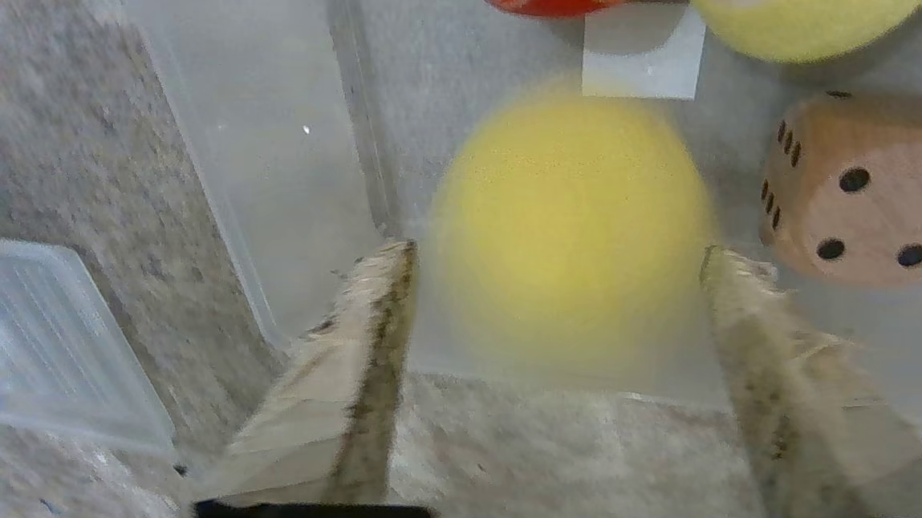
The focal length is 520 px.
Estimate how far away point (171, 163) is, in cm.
26.8
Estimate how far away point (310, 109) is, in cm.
23.2
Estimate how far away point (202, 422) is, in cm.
38.8
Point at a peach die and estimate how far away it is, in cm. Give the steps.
Location: (882, 184)
Edges: (872, 286), (891, 92)
Size in the image = √((891 - 872)² + (286 - 92)²) = 195 px
True size ≈ 5.9 cm
Depth = focal length × true size / size in the image = 520 × 5.9 / 195 = 15.7 cm
